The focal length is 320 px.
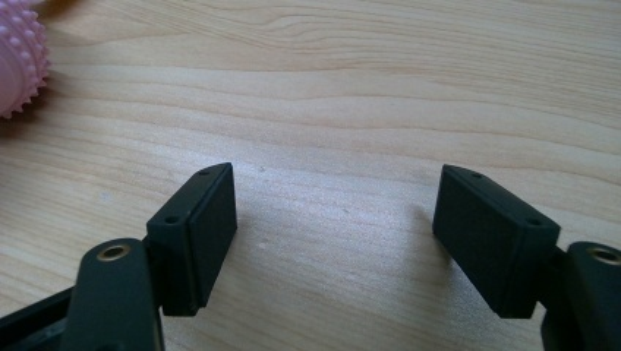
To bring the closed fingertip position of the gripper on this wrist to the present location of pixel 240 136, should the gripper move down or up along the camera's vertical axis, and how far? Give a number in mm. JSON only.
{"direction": "up", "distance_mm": 21}

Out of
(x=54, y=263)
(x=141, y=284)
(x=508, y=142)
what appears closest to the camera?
(x=141, y=284)

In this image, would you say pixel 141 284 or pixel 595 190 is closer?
pixel 141 284

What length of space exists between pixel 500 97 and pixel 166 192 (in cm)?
13.6

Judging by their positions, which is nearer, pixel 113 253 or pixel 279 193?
pixel 113 253

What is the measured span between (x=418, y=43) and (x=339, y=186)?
3.32 inches

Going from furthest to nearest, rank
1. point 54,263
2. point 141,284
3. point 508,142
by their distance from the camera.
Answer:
point 508,142 → point 54,263 → point 141,284

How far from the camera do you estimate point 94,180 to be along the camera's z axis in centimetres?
11.2

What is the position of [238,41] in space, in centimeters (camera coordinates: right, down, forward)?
(-3.3, -6.2, 14.7)

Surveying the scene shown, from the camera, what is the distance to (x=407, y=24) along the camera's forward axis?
15.3 centimetres

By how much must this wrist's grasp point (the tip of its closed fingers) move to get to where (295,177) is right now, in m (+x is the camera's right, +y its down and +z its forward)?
(-0.014, -0.006, 0.000)

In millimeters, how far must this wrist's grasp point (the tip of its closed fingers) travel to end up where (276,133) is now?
33

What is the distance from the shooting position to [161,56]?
0.467 feet

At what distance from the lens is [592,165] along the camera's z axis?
4.53 inches

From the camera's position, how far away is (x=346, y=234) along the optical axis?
0.103m

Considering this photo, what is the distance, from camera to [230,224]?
0.090 metres

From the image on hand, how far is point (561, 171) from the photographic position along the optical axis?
0.114m

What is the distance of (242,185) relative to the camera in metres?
0.112

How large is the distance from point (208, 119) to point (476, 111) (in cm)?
10.7

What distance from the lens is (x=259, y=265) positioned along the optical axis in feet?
0.322

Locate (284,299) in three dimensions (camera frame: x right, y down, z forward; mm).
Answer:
(-7, 36, 93)

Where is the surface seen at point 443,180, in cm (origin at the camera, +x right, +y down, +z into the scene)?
(3.6, 0.1, 8.7)

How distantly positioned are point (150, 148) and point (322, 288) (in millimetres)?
81

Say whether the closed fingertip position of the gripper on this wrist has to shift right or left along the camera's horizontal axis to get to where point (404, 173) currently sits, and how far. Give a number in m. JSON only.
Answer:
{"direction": "right", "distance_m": 0.025}

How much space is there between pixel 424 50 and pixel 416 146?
0.054m

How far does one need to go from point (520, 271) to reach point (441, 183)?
1.19 inches
